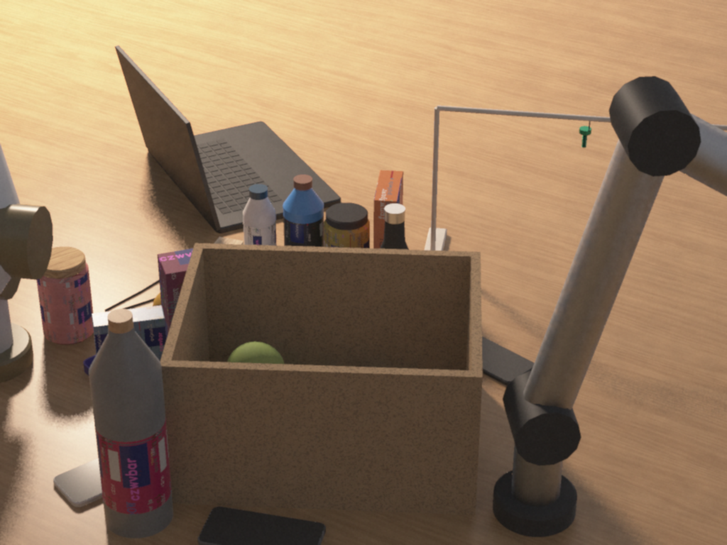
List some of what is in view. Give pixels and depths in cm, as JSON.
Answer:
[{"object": "laptop", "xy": [220, 155], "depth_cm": 285.6}]

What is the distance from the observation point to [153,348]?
83.92 inches

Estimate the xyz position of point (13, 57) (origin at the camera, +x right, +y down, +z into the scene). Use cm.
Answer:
(-73.5, -45.2, 326.5)

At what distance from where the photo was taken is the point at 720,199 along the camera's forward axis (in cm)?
274.7

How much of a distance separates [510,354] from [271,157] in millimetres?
739

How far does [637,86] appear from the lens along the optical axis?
5.734 feet

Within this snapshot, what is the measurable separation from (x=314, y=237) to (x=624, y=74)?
99.3 cm

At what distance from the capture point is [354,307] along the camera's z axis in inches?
86.91

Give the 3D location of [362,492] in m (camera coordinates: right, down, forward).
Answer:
(-0.001, 0.285, 2.014)

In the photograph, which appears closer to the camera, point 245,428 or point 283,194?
point 245,428

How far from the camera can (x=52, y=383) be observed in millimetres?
2270

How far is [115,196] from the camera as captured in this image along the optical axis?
2.752m

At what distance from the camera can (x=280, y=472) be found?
6.575 feet

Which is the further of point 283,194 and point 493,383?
point 283,194

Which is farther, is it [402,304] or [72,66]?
[72,66]

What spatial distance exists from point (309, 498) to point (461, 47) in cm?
153.0

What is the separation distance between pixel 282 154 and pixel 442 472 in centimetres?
102.6

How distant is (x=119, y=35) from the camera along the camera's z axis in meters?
3.365
